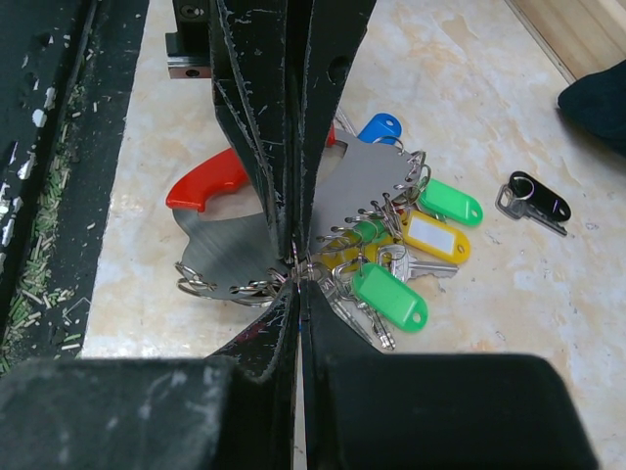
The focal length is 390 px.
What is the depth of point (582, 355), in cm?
22.4
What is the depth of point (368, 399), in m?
0.032
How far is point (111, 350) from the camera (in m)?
0.178
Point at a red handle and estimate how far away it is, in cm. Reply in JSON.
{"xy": [207, 187], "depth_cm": 20.3}
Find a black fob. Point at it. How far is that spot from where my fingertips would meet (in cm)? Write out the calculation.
Where the fingertips would meet: pixel (303, 290), depth ≈ 14.9 cm
Black fob: pixel (533, 199), depth ≈ 25.5 cm
Forward = object depth − fingertip depth = 25.5 − 14.9 = 10.6 cm
Right of the fingertips ≈ 15.2 cm
Down from the fingertips ≈ -4.6 cm
Distance = √(forward² + right² + down²) = √(10.6² + 15.2² + (-4.6)²) = 19.1 cm
